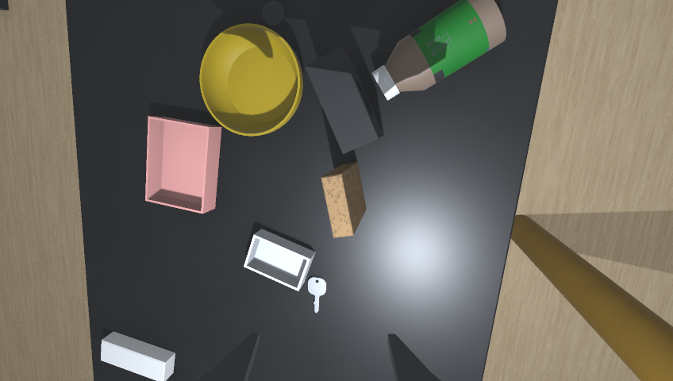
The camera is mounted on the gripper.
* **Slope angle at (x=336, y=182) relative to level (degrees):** 0
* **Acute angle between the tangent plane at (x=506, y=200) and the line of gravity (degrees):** 90
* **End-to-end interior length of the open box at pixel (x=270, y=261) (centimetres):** 6.4
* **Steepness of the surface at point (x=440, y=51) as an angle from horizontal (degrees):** 14
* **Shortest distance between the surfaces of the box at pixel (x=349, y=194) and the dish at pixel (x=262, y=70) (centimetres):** 6.9
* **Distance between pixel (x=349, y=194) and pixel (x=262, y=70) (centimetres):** 17.7
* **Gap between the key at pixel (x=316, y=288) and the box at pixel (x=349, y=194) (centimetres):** 8.9
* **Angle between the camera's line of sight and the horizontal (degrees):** 74
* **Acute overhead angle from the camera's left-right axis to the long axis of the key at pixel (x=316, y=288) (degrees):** 87
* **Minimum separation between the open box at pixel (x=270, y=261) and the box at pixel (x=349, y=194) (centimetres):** 6.6
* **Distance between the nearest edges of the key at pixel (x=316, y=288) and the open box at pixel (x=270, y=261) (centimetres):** 0.4
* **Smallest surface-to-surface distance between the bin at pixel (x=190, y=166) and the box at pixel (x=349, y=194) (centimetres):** 14.6
